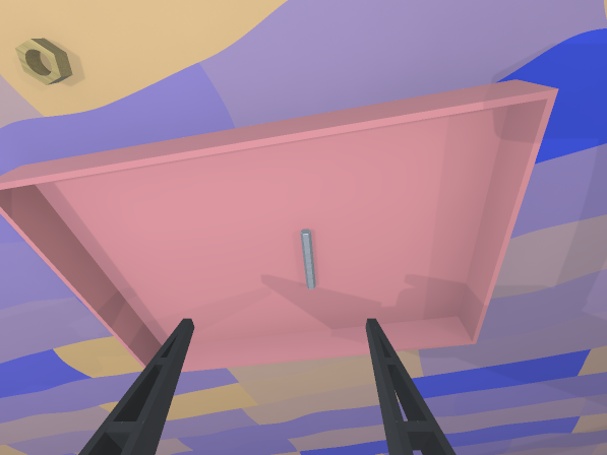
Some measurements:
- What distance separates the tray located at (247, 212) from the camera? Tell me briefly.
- The depth is 14.1 cm.
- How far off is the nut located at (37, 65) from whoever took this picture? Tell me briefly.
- Roughly 10.2 cm from the viewpoint.
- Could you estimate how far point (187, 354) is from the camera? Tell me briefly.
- About 20.1 cm from the camera.
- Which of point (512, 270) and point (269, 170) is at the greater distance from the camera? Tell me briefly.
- I'd go with point (512, 270).
